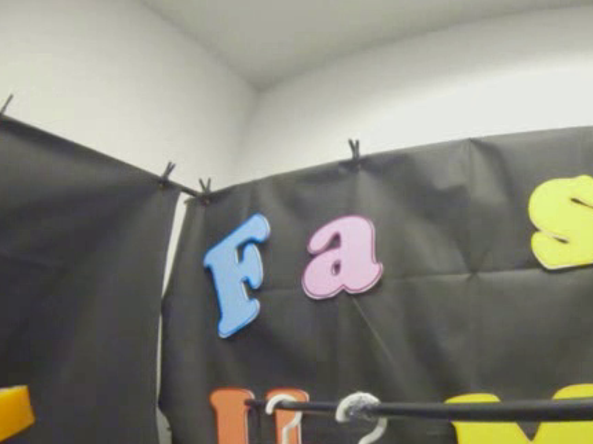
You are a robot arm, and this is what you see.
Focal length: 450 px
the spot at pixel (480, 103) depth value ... 1.736 m
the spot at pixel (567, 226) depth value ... 0.802 m
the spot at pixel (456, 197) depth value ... 0.991 m
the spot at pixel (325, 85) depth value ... 2.493 m
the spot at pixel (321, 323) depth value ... 0.978 m
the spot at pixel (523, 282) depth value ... 0.790 m
